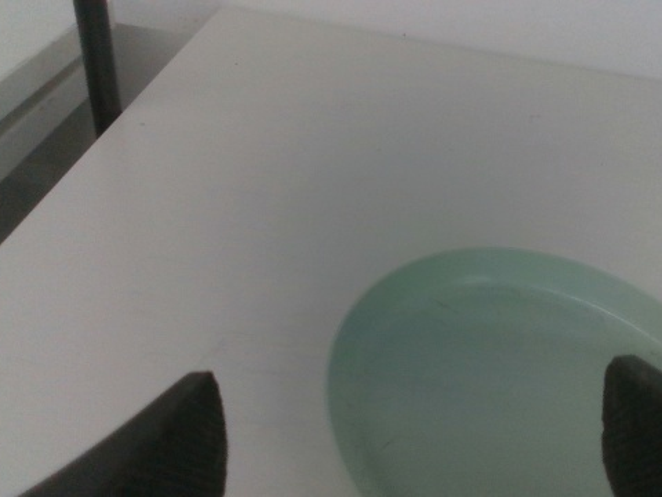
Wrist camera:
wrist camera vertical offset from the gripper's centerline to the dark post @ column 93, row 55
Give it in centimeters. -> Up: 4.0 centimetres.
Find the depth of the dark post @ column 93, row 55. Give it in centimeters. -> 36.9 centimetres.
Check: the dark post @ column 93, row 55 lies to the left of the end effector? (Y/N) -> Y.
